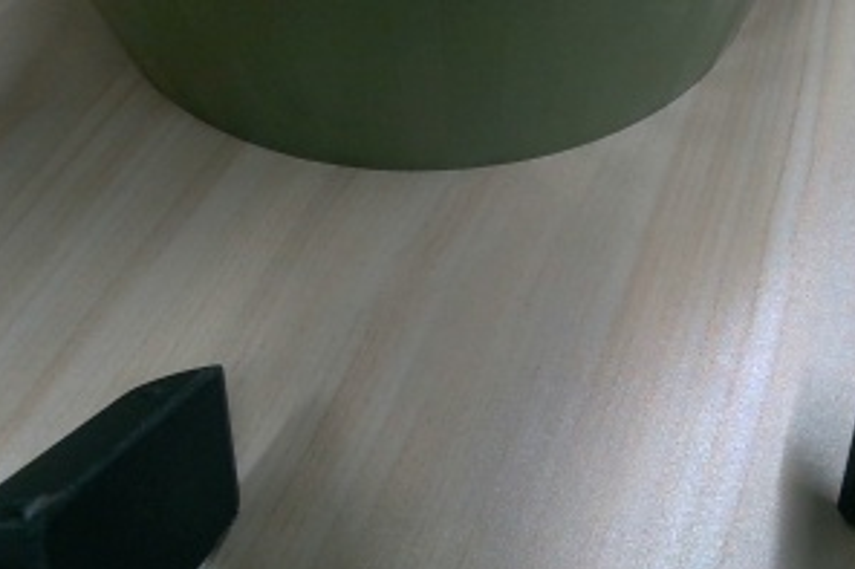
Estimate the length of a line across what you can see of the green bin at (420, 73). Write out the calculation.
Physical span: about 11.4 cm
Opposite edges: (154, 85), (691, 85)
Span in the image = 691 - 154 = 537 px
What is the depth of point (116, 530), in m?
0.061
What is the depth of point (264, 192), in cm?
12.4
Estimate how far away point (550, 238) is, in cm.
12.0
